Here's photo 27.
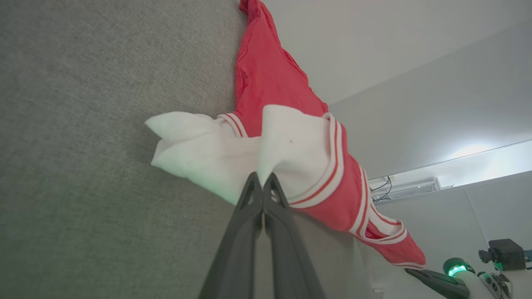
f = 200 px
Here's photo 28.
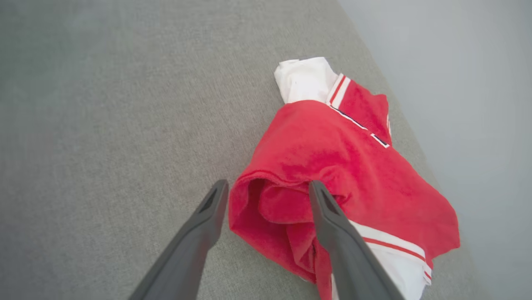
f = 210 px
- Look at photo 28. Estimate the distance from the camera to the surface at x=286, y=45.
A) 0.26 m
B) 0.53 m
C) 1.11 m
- A
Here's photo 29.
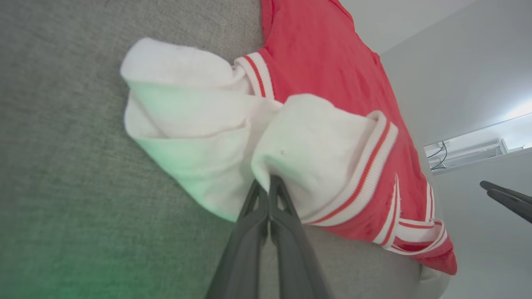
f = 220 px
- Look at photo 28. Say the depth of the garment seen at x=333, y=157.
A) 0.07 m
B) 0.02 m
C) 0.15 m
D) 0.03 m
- C
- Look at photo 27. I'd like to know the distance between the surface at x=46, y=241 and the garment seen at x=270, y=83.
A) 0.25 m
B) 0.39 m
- A
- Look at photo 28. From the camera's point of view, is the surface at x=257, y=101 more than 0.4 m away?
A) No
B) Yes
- A
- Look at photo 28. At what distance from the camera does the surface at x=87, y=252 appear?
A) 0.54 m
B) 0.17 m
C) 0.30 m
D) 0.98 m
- B
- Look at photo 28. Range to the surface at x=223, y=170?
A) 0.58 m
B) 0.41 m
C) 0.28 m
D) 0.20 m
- D
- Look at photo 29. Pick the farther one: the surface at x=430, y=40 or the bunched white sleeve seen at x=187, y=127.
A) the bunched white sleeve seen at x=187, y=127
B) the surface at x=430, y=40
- B
